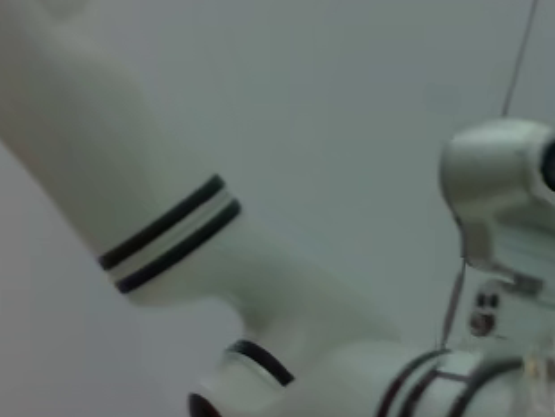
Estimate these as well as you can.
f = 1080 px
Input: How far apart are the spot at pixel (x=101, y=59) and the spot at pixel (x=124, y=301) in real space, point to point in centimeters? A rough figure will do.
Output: 39
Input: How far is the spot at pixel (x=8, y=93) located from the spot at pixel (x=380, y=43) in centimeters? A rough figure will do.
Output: 38
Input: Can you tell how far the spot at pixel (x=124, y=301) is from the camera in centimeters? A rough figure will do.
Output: 77
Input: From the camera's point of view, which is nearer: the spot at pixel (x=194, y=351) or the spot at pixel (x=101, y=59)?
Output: spot at pixel (x=101, y=59)
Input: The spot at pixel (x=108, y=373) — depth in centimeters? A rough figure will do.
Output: 78
